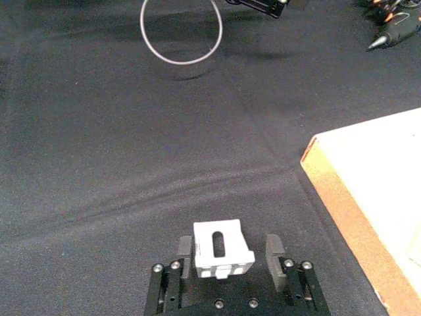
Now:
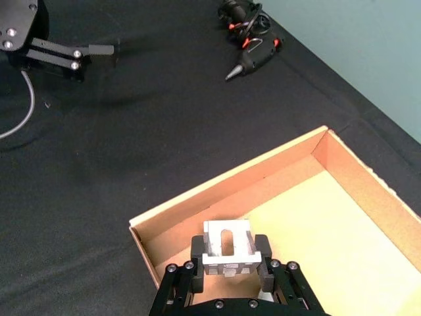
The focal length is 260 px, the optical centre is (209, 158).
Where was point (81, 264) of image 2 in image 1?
[255, 173]
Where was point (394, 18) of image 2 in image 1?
out of view
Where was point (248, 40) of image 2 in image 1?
[392, 15]
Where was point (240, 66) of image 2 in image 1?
[384, 37]
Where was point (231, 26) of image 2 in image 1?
[376, 0]
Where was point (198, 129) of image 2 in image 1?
[344, 87]
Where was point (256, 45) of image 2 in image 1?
[403, 18]
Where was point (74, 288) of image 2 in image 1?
[252, 189]
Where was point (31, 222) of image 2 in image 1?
[211, 134]
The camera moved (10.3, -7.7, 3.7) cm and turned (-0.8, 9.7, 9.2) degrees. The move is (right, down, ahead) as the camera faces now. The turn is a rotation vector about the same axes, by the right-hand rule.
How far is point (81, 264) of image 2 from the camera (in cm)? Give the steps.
In image 1: (255, 173)
Lens distortion: small
With the camera's turn undone = (255, 173) rotated by (0.8, -9.7, -9.2) degrees = (212, 165)
Disparity in x = 212 − 81 = 131 px
Pixels from centre = 212 − 209 = 3 px
Depth = (focal length × move right − pixels from centre × move ahead) ÷ disparity = (260 × 10.3 − 3 × 3.7) ÷ 131 = (2678 − 11.1) ÷ 131 = 2666.9 ÷ 131 = 20.4 cm
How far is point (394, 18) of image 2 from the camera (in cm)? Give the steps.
In image 1: out of view, so can't triangulate
Estimated depth ≈ 31.2 cm
